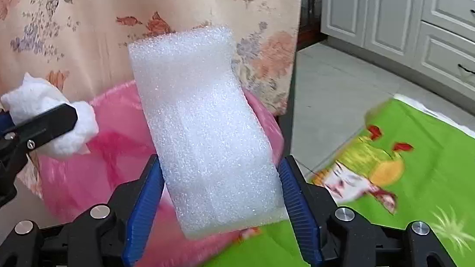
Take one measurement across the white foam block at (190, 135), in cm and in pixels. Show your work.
True span ≈ 5.0 cm
Opposite edges: (155, 147), (255, 116)
Span in the image = √((255 − 155)² + (147 − 116)²) = 105 px
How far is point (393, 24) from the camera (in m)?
1.36
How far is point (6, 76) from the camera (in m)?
0.29
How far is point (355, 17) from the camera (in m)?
1.60
